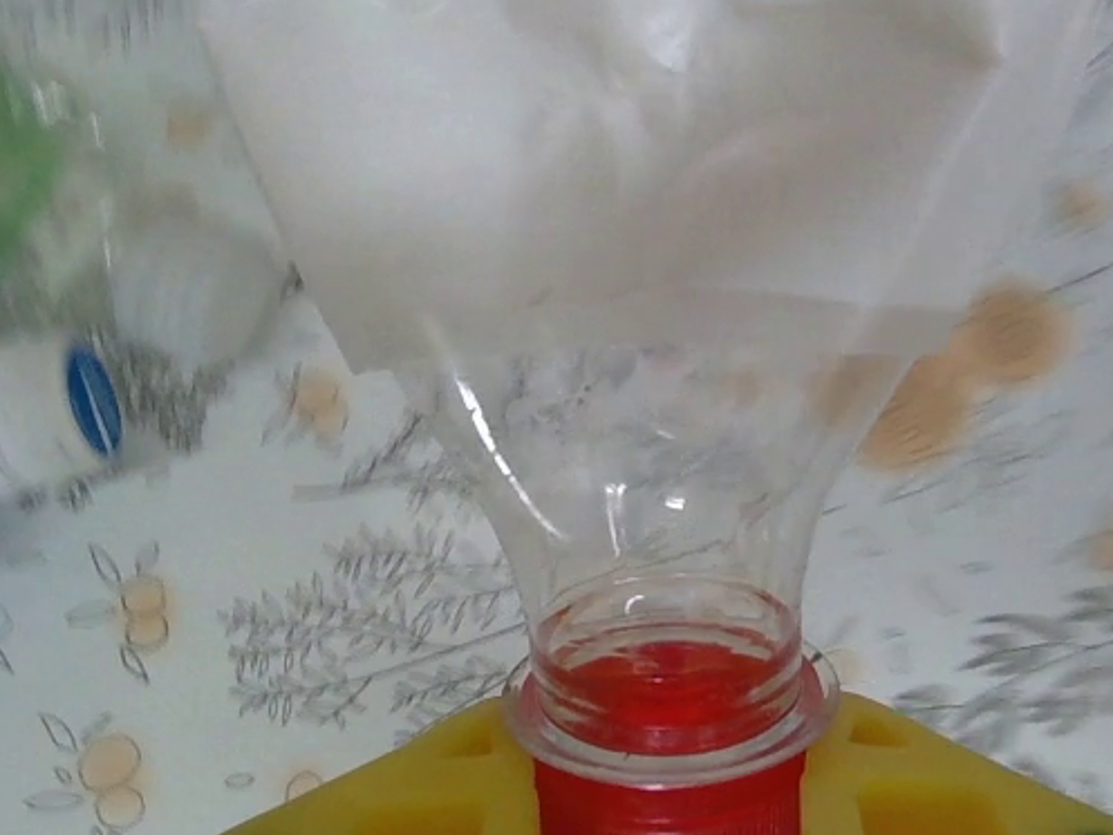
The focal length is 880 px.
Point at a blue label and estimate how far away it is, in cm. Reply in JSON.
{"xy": [90, 383], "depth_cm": 17.6}
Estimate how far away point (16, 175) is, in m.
0.19
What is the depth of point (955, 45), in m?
0.05
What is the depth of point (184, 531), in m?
0.21
